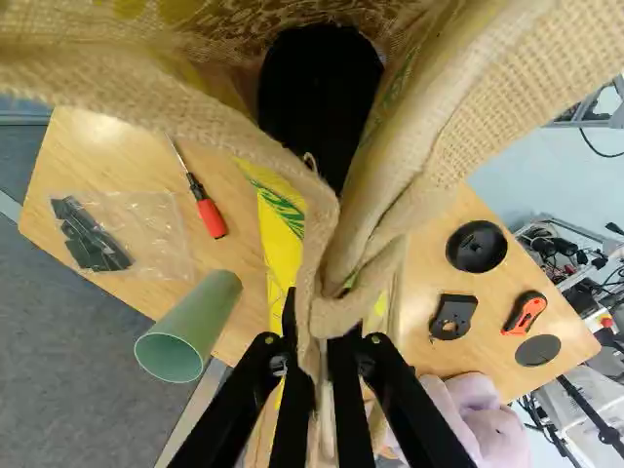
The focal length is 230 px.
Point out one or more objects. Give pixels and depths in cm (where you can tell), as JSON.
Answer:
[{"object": "red-handled screwdriver", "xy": [211, 213], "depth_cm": 38.0}, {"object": "clear packet", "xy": [161, 228]}, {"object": "green cylinder", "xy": [201, 318], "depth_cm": 32.6}]

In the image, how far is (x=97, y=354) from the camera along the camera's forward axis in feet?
1.382

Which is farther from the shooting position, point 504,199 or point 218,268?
point 504,199

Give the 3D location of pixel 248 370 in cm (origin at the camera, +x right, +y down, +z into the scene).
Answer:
(-3.4, 6.0, 10.7)

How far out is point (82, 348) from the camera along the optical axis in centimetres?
41.1

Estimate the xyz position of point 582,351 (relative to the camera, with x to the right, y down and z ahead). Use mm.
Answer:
(569, 238, 483)

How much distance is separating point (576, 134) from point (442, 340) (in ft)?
3.657

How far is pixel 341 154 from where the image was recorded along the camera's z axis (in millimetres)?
322

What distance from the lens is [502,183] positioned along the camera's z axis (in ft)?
3.333

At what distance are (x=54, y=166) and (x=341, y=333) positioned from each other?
0.555 metres

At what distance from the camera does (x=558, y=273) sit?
34.75 inches

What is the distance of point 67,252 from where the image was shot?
1.453ft

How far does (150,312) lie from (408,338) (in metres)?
0.547

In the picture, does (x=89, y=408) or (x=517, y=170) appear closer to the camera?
(x=89, y=408)

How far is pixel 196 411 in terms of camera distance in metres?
0.465

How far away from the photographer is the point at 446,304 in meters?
0.431

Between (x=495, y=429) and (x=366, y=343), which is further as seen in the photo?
(x=495, y=429)

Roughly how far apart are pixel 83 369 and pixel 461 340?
712mm
